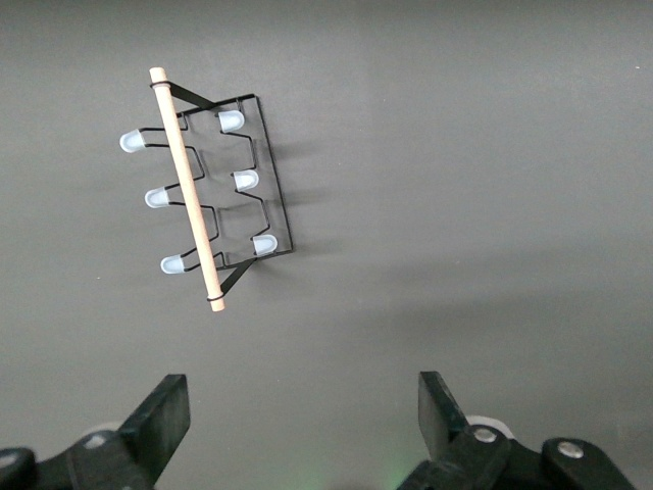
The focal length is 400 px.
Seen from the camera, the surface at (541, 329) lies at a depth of 60.6 centimetres.
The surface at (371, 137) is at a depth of 55.5 centimetres.
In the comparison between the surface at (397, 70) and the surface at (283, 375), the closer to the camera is the surface at (397, 70).
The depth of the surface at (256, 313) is 60.6 centimetres.
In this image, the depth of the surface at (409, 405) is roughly 63.2 centimetres.
